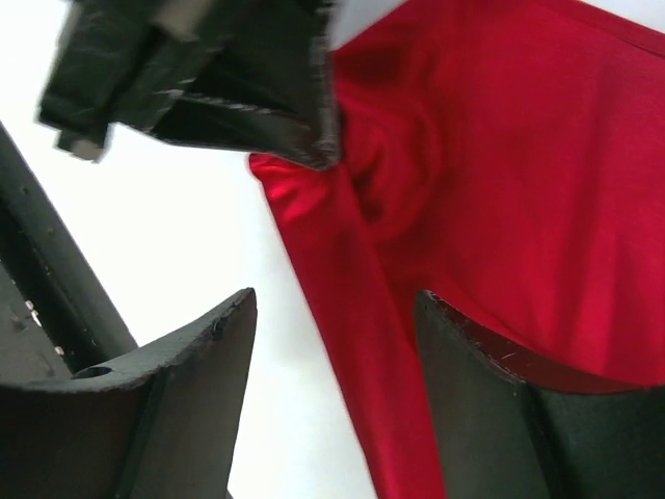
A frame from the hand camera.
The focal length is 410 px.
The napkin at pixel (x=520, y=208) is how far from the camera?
19.6 cm.
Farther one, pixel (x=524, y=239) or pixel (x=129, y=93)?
Pixel (x=524, y=239).
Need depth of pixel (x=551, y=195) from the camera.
19.3 cm.
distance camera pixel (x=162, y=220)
21.7 cm.
